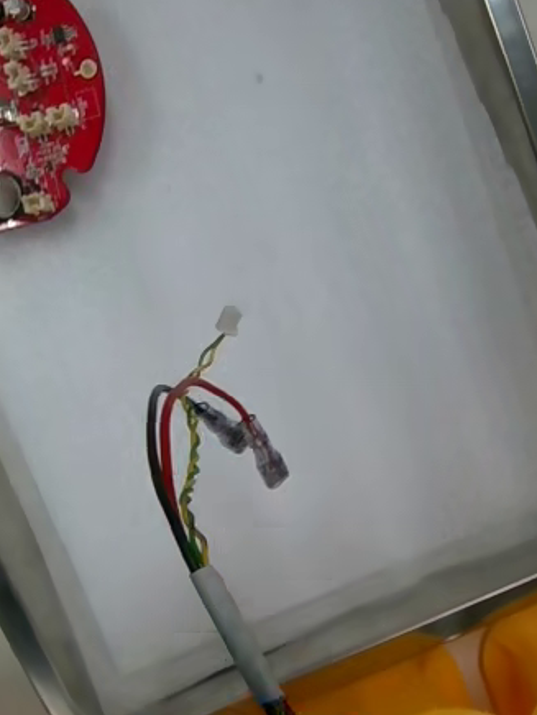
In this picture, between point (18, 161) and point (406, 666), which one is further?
point (406, 666)

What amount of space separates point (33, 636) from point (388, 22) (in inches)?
10.57

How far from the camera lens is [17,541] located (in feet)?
0.822

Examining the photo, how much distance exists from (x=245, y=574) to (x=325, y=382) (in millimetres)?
86

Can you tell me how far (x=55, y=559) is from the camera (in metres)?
0.262

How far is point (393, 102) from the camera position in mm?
259

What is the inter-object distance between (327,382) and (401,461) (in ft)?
0.147

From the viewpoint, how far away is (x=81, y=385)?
261 mm

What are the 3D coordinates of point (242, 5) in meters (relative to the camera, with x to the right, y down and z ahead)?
(-0.010, -0.131, 0.256)

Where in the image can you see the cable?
(194, 462)

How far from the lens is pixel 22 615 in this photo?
0.773ft

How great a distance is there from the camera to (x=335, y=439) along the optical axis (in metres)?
0.262

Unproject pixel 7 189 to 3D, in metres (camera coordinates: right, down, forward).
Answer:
(-0.093, -0.059, 0.239)

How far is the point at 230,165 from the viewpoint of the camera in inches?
10.17

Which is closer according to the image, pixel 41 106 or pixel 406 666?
pixel 41 106

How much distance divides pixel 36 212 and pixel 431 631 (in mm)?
217

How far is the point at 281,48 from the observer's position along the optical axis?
0.257 m
